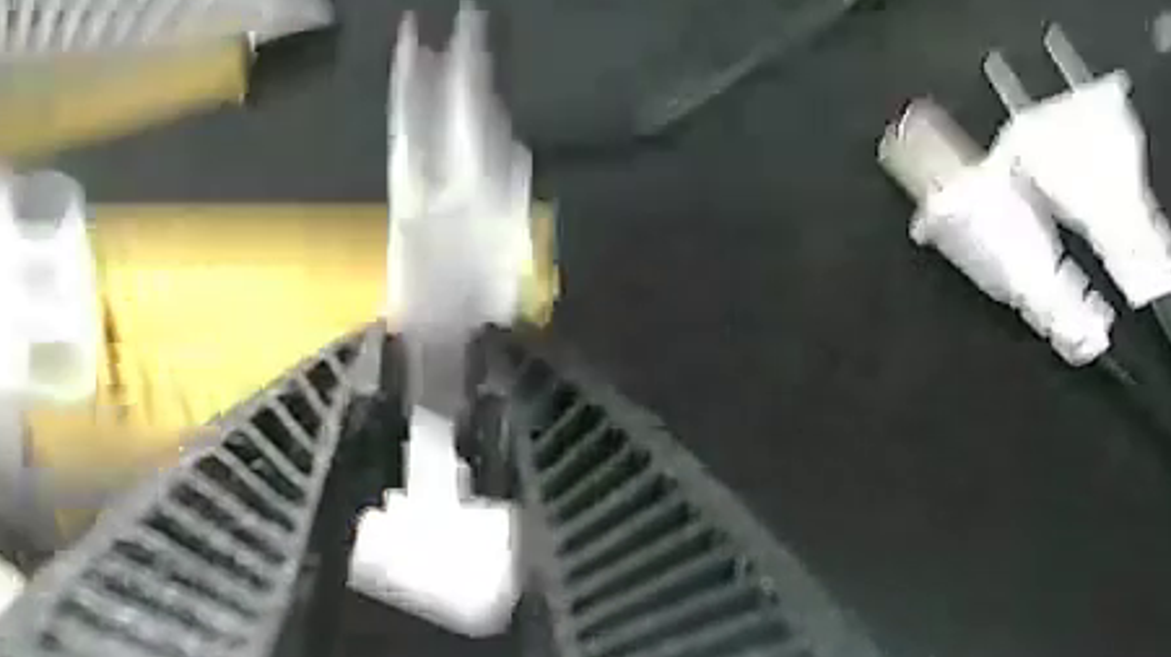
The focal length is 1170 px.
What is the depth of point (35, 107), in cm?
15.5
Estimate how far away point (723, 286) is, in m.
0.229
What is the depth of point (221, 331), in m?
0.117
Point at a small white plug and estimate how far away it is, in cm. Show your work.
Position in the image: (982, 219)
Endpoints: (884, 138), (1110, 329)
Span in pixels = sqrt((1110 - 884)^2 + (329 - 138)^2) = 296 px
Real span ≈ 5.3 cm
Distance = focal length * real span / span in pixels = 1170 * 5.3 / 296 = 20.9 cm
